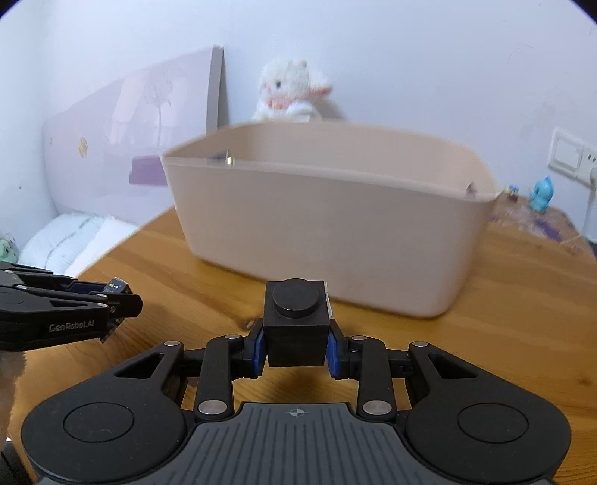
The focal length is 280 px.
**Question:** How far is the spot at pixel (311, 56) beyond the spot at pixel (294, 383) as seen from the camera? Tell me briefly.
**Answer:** by 31.2 centimetres

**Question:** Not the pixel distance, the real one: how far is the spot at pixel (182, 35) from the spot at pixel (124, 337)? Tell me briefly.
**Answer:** roughly 81.3 centimetres

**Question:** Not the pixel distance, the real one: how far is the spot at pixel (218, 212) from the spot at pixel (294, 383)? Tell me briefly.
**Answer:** Roughly 14.7 centimetres in a straight line.

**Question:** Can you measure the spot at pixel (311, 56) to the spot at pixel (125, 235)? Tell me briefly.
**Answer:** I'd say 82.4 centimetres.

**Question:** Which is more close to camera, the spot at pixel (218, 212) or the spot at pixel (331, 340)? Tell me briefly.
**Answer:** Looks like the spot at pixel (331, 340).

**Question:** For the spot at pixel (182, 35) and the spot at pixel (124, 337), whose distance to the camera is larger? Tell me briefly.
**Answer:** The spot at pixel (182, 35) is deeper.

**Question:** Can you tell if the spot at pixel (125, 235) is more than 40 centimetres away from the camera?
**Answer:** yes

